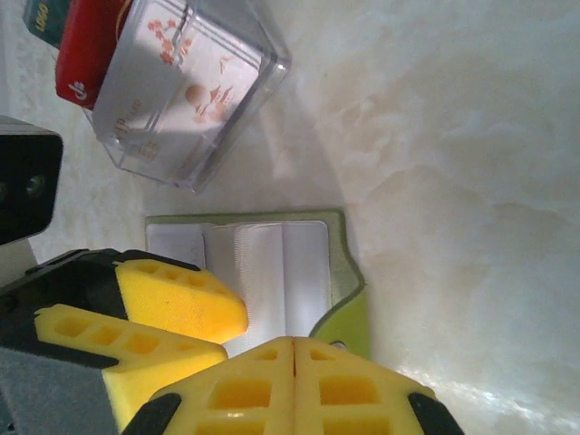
The depth at the point at (309, 103) is 16.4 centimetres.
Of the two, the point at (555, 419) and the point at (358, 174), the one nearest the camera is the point at (555, 419).
When the point at (133, 69) and the point at (452, 328) are compared by distance to the camera, the closer is the point at (452, 328).
The photo places the point at (285, 391) at a depth of 6.5 centimetres.
In this image, the depth of the point at (373, 126) is roughly 14.3 centimetres.
The distance from the point at (452, 328) to the point at (309, 103) is 11.1 centimetres.
